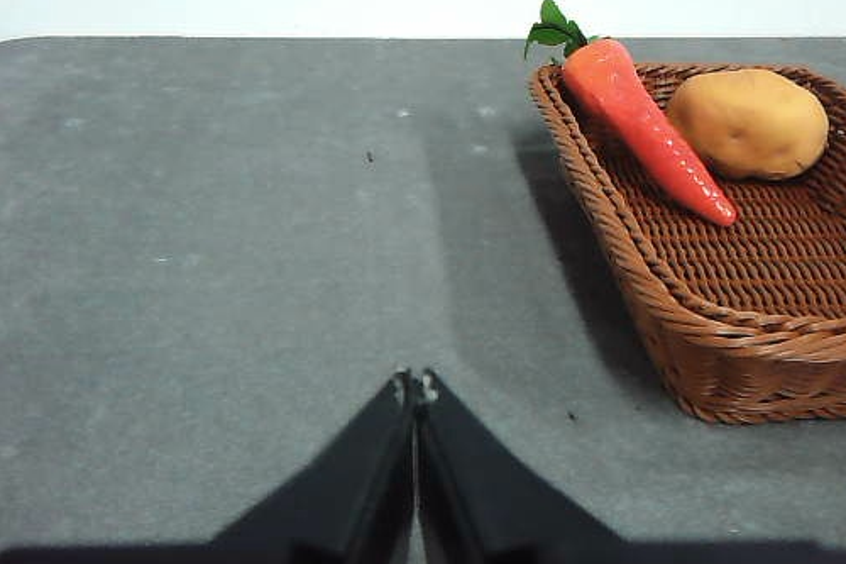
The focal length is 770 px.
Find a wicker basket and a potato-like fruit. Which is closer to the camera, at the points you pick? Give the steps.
Wicker basket: pixel (792, 332), depth: about 25.3 cm
Potato-like fruit: pixel (753, 124), depth: about 43.8 cm
Comparison: 25.3 < 43.8
Closer: wicker basket
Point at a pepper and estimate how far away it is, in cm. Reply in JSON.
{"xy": [599, 77], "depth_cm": 45.2}
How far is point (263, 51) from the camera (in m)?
0.694
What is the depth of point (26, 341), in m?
0.334
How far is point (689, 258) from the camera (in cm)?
39.0
